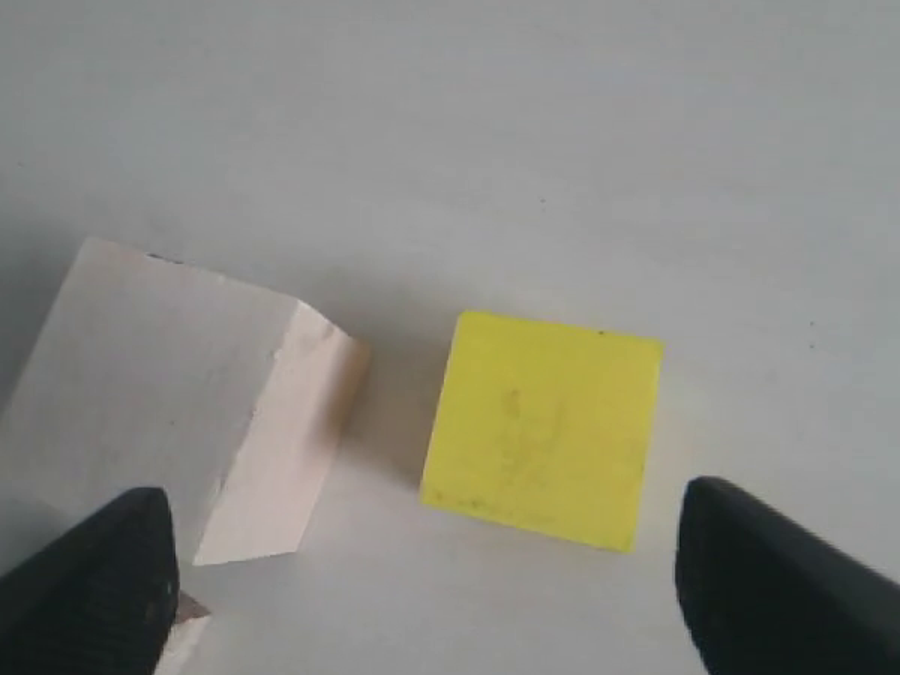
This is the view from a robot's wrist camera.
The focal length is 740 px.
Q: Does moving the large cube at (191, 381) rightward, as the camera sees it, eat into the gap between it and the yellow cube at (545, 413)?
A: yes
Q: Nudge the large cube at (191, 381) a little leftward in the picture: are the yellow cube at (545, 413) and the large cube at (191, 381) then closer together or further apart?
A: further apart
